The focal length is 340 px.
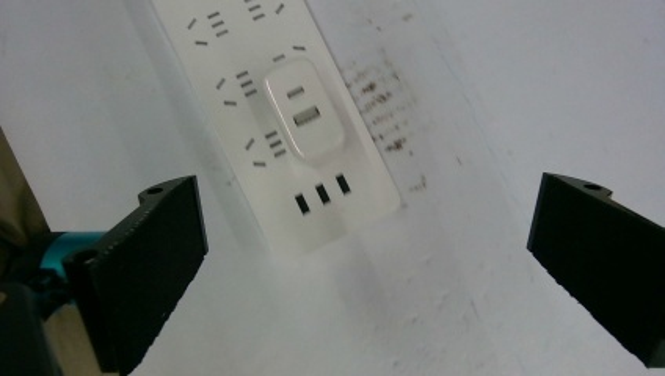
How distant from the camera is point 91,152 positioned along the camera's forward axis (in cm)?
23.1

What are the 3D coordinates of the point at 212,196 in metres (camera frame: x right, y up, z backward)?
(-0.082, -0.006, -0.234)

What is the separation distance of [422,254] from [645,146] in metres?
0.189

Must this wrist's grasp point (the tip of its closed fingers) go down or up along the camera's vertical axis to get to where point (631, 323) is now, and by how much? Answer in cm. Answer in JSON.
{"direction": "down", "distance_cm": 2.3}

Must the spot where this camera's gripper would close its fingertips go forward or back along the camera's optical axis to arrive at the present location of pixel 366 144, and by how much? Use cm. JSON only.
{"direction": "forward", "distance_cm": 10.1}

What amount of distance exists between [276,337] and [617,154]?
0.927 feet

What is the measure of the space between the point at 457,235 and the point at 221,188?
169 mm

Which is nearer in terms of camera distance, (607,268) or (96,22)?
(607,268)

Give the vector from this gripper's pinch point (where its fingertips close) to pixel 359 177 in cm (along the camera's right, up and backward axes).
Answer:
(0.8, 1.3, -9.9)

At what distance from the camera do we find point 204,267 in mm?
231

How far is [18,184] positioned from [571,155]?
389 millimetres

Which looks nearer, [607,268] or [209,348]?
[607,268]

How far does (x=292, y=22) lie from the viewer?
214 mm

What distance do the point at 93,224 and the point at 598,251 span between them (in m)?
0.269

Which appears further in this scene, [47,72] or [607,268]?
[47,72]

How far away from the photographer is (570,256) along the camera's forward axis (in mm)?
87

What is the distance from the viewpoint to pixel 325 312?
235 mm

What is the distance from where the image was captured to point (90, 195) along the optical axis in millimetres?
229

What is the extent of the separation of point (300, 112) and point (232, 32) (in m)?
0.066

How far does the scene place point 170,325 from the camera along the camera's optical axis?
8.99 inches

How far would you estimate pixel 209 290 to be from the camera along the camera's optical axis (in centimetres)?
23.1

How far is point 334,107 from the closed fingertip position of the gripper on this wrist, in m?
0.116

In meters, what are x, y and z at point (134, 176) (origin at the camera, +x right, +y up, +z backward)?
(-0.135, 0.008, -0.232)

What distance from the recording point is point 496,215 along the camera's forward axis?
0.246m

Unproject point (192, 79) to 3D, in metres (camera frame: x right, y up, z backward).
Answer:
(-0.086, 0.067, -0.209)
